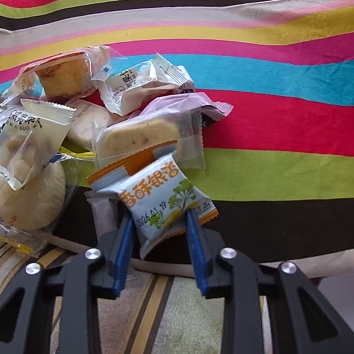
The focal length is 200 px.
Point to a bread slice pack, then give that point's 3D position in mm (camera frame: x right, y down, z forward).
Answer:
(63, 77), at (-110, -96, 159)

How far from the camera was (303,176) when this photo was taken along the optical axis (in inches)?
5.66

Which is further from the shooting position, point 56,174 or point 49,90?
point 49,90

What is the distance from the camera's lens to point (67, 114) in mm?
104

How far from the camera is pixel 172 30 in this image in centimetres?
24.2

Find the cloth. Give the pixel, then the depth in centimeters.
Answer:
(294, 113), 16.9 centimeters

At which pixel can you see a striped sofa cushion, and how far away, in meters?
(129, 294), 0.106 meters

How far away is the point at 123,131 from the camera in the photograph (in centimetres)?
13.2

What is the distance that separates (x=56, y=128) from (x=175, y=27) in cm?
25.4

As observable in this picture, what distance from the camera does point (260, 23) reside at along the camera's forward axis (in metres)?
0.229

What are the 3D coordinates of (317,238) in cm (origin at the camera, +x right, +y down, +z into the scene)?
(10.8, 4.8, 12.3)

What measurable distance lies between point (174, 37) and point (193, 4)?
13.2cm

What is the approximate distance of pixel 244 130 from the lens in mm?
164

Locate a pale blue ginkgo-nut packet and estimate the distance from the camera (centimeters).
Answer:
[162,198], 10.9 centimeters

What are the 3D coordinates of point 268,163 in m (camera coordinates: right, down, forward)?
(0.073, -0.010, 0.150)

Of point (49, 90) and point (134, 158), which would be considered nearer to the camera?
point (134, 158)

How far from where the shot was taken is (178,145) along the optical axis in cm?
13.9

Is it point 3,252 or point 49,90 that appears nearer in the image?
point 3,252

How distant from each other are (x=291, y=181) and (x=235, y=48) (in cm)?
18.1

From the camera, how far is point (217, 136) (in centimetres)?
16.3

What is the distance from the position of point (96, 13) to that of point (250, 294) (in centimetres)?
46.3
